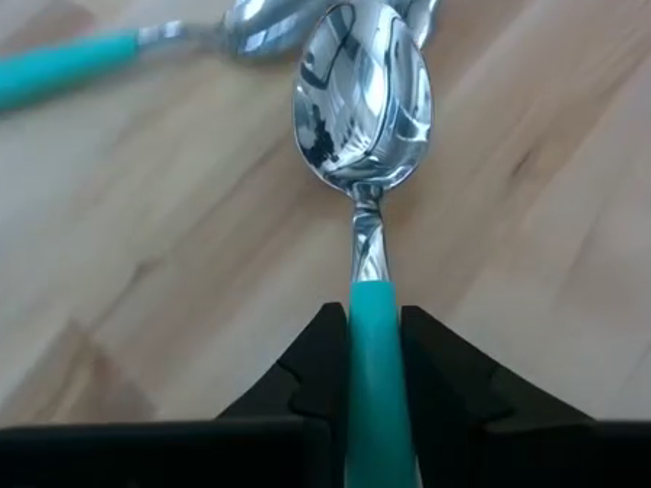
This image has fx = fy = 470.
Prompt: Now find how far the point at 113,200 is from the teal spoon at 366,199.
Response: ~0.090 m

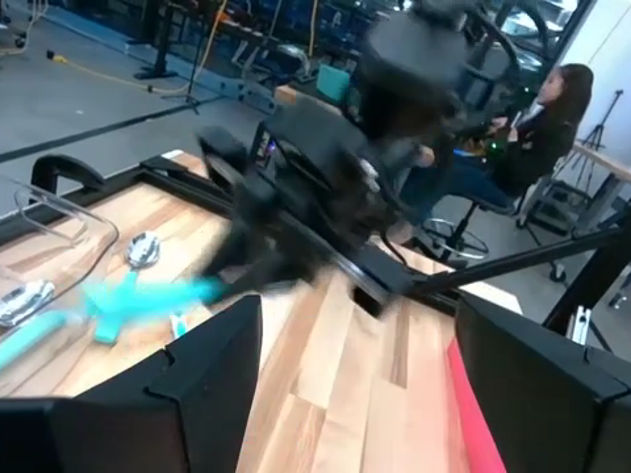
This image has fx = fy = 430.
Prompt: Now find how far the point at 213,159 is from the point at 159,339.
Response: ~0.221 m

